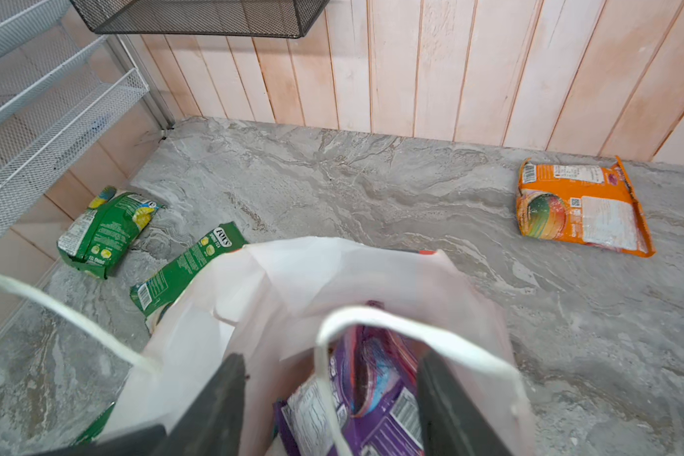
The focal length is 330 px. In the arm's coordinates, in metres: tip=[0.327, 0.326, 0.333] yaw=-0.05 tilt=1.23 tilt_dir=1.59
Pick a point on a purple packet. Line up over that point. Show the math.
Purple packet: pixel (371, 415)
Spot straight below the gripper: (370, 448)
Offset right in the picture ≈ 0.001 m
Offset up in the picture ≈ 0.016 m
Picture right, in the arm's axes = (cos(yaw), sin(yaw)) = (cos(-0.05), sin(-0.05)) = (0.999, -0.050)
Picture up, in the arm's axes = (-sin(yaw), cos(yaw)) = (0.050, 0.999)
Move = offset right × picture right + offset up × picture up = 0.001 × (0.999, -0.050) + 0.016 × (0.050, 0.999) = (0.002, 0.016) m
New position = tip + move = (0.327, 0.326) + (0.002, 0.016) = (0.329, 0.342) m
Distance to move = √(0.002² + 0.016²) = 0.016 m
Lined up before the move (within 0.02 m)? 0.016 < 0.02, so yes
